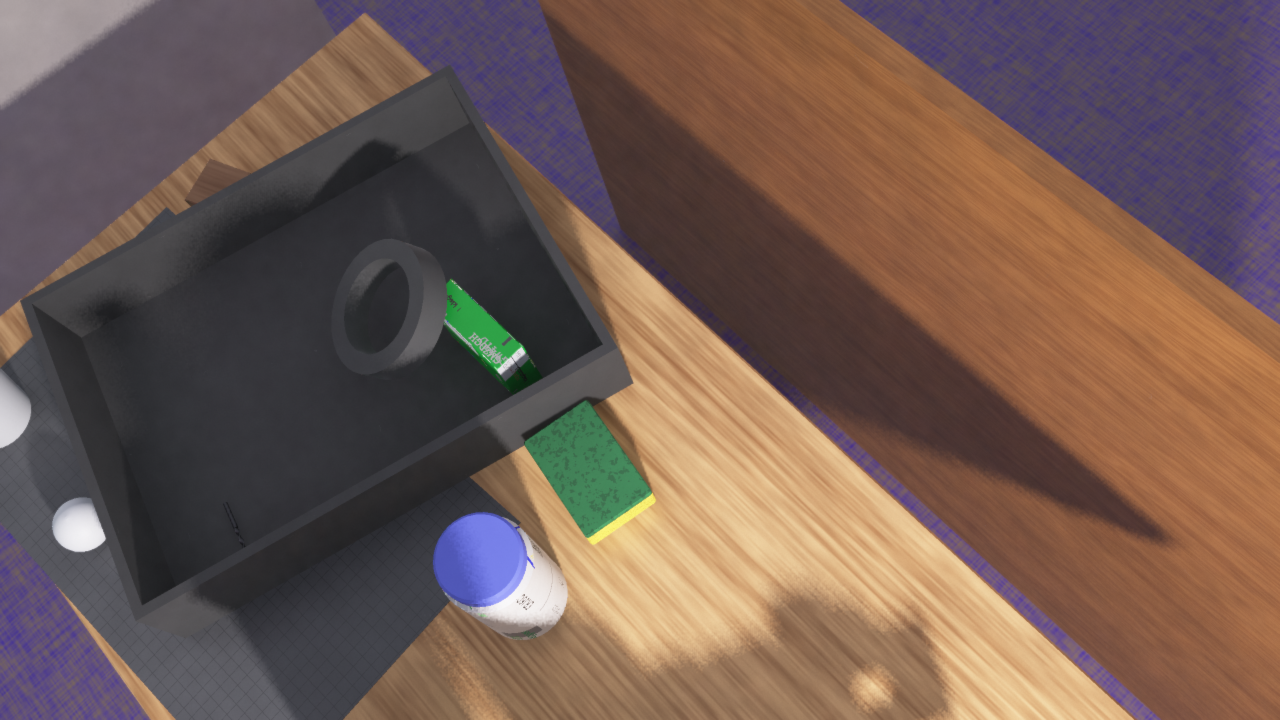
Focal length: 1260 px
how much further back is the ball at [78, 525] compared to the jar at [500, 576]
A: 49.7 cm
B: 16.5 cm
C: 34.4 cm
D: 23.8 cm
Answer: B
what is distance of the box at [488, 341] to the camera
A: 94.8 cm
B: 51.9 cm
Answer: A
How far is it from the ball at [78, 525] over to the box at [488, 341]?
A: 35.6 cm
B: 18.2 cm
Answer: A
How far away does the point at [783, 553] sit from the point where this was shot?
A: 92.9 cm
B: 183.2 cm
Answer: A
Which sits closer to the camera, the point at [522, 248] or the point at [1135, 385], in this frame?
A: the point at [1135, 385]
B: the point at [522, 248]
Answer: A
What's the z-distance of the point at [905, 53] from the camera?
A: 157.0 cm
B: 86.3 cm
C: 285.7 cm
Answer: B
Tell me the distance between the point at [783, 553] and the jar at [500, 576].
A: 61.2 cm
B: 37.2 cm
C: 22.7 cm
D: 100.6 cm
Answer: C
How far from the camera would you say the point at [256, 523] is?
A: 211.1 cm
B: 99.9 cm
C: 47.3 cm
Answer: B
